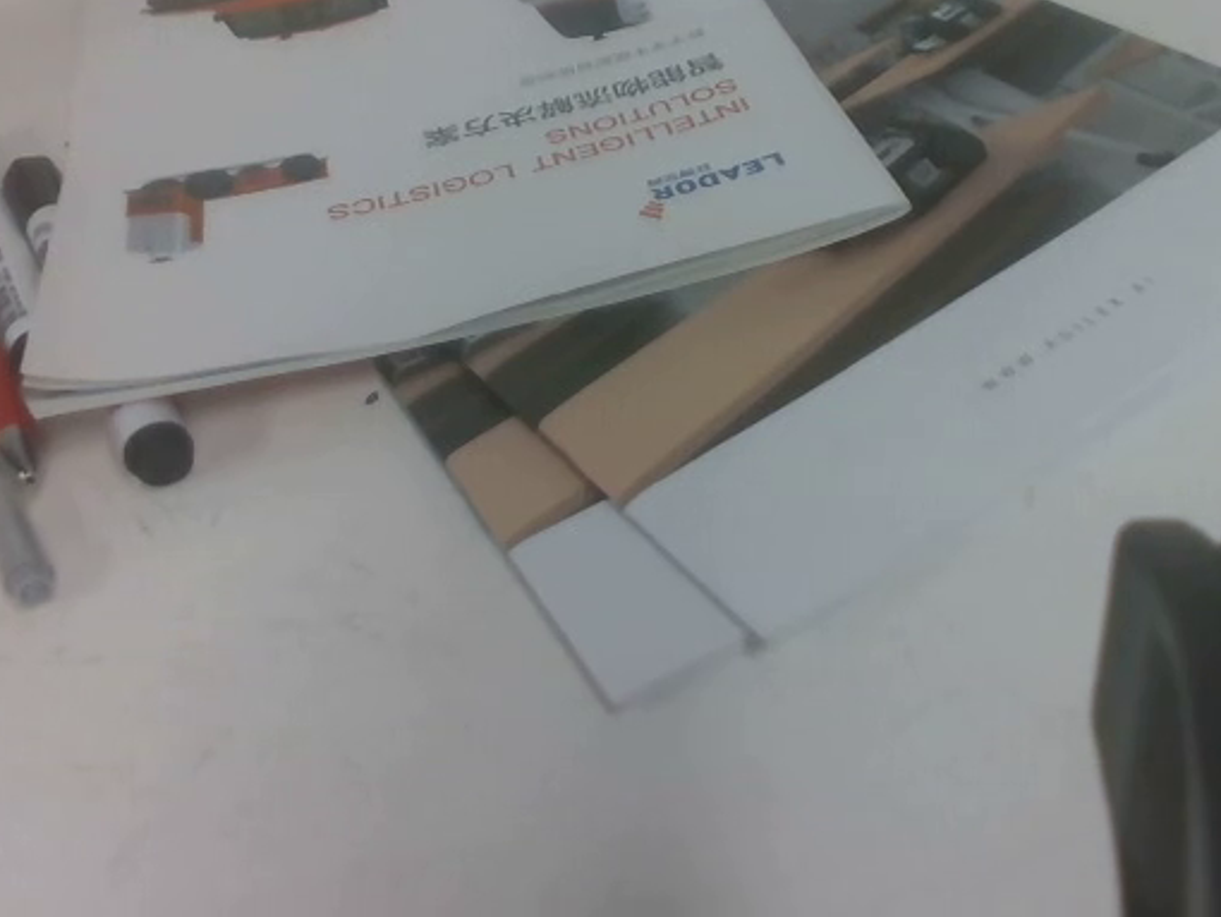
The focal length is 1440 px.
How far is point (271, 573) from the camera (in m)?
0.314
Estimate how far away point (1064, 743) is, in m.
0.254
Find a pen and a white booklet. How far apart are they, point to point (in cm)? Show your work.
Pen: at (25, 571), depth: about 32.4 cm
White booklet: at (515, 101), depth: about 44.3 cm
Difference in the image plane: about 16.0 cm
Depth difference = 44.3 - 32.4 = 11.9 cm
Distance = sqrt(difference in the image plane^2 + depth difference^2) = sqrt(16.0^2 + 11.9^2) = 19.9 cm
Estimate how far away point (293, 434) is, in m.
0.348
